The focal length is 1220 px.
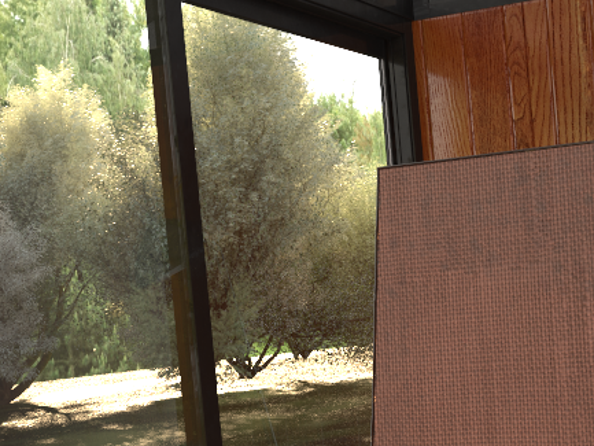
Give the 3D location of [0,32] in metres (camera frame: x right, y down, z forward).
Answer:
(-0.46, -0.29, 2.00)

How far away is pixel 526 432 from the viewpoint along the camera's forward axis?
34.9 inches

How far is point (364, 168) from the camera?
125 inches

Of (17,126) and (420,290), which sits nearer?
(420,290)

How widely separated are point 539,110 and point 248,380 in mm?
1142

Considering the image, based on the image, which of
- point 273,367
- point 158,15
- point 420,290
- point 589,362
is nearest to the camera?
point 589,362

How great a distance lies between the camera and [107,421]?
211cm

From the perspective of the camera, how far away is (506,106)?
10.6 feet

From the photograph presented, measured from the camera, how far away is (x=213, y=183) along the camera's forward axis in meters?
2.55

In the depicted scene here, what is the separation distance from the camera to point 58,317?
2.04 meters

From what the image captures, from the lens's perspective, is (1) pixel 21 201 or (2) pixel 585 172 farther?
(1) pixel 21 201

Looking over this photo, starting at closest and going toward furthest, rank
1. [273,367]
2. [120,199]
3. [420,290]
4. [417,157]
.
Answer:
[420,290] → [120,199] → [273,367] → [417,157]

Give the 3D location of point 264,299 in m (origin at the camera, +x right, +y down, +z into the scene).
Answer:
(-0.07, 0.17, 2.68)

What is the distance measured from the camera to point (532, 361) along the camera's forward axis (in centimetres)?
89

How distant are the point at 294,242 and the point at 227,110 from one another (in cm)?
37

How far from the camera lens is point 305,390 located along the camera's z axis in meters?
2.79

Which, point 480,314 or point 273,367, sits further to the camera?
point 273,367

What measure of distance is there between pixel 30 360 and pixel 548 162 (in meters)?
1.26

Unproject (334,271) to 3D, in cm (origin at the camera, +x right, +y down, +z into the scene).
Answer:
(9, 12, 297)

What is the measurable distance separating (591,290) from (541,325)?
0.05 meters

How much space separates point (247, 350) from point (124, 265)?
0.49m

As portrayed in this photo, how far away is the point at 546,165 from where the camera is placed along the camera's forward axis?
897 mm

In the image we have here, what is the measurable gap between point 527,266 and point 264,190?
185 centimetres
